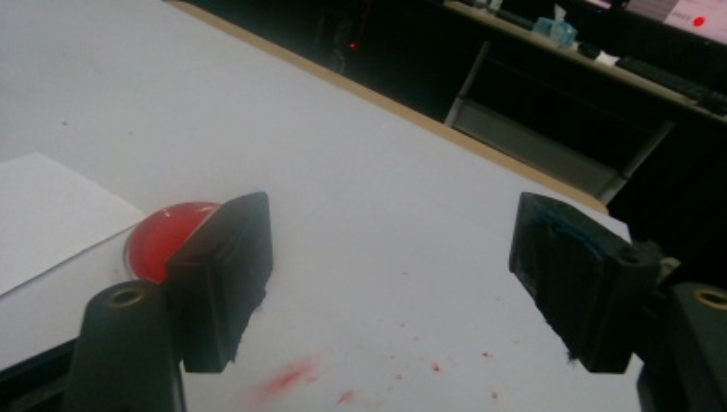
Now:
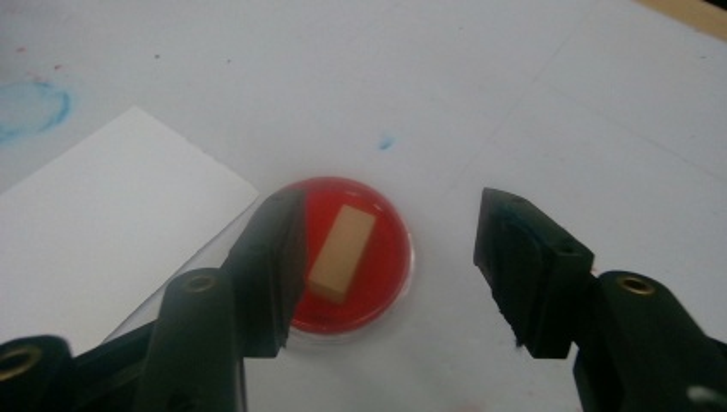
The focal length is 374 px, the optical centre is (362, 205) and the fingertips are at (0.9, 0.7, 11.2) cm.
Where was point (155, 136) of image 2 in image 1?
[54, 173]
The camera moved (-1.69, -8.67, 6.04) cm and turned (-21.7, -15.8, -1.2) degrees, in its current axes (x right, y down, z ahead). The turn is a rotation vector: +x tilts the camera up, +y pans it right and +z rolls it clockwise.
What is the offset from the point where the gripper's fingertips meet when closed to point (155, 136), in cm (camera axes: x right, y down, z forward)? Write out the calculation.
In image 1: (54, 173)
Lens distortion: small
Corrected for the turn = (54, 173) rotated by (21.7, 15.8, 1.2) degrees = (179, 31)
Parallax in y = 31 − 136 = -105 px
Pixels from centre = 31 − 205 = -174 px
Depth = (focal length × move down − pixels from centre × move ahead) ÷ parallax = (374 × (-8.67) − (-174) × 6.04) ÷ (-105) = (-3242.58 − (-1050.96)) ÷ (-105) = -2191.62 ÷ (-105) = 20.9 cm
Right of the camera = (x − centre x) × depth ÷ focal length = (155 − 362) × 20.9 ÷ 374 = -11.6 cm
Down from the camera = (y − centre y) × depth ÷ focal length = (136 − 205) × 20.9 ÷ 374 = -3.9 cm
Offset = (right, down, depth) − fingertips = (-11.6, -3.9, 20.9) − (0.9, 0.7, 11.2) = (-12.5, -4.6, 9.7) cm
If I closed now, would that point be between the fingertips? no
